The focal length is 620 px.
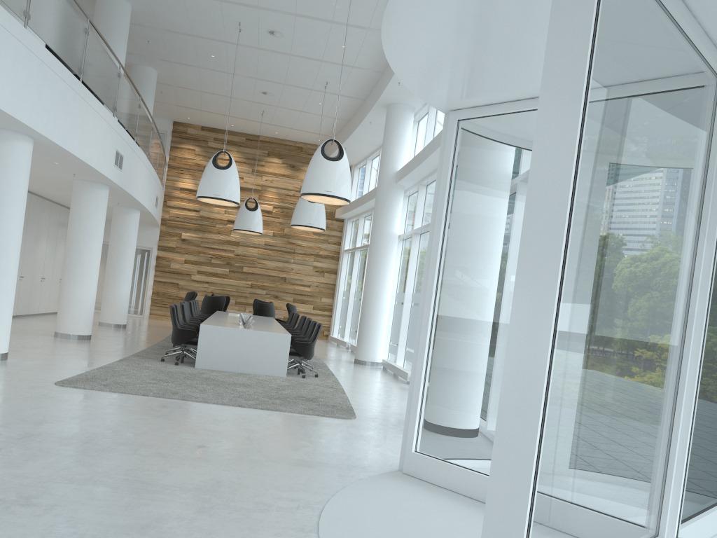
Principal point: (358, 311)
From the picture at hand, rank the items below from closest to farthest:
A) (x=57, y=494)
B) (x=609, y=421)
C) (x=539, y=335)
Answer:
(x=609, y=421) → (x=539, y=335) → (x=57, y=494)

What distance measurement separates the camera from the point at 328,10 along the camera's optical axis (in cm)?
1145

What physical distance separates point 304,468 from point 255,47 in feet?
36.9

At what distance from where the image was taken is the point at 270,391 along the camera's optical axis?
347 inches

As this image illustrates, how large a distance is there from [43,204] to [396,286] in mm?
9332

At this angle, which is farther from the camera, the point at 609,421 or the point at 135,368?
the point at 135,368

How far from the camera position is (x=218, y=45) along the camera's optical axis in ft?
45.4

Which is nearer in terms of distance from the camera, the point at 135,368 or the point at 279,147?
the point at 135,368

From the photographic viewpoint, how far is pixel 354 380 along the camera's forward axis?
1135cm

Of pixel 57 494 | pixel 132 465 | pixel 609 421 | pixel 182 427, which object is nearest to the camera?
pixel 609 421

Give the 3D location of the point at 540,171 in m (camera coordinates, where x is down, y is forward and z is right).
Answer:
(-0.52, 2.32, 0.68)

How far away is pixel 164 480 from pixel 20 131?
20.3 ft

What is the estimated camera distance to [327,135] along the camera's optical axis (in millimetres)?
20147

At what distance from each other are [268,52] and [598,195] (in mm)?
13112

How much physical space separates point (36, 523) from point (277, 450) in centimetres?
246

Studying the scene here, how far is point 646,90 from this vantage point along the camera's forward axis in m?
2.13

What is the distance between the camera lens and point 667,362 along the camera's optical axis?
2045mm

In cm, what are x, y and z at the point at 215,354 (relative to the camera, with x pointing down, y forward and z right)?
(70, 1022, -236)

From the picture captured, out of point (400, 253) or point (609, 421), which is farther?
point (400, 253)

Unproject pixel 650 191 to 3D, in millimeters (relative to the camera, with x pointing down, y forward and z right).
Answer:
(-407, 2099, 988)

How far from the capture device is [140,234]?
20833 millimetres

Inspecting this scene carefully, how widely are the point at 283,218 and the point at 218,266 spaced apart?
2.78 metres

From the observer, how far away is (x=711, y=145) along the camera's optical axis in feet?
6.61
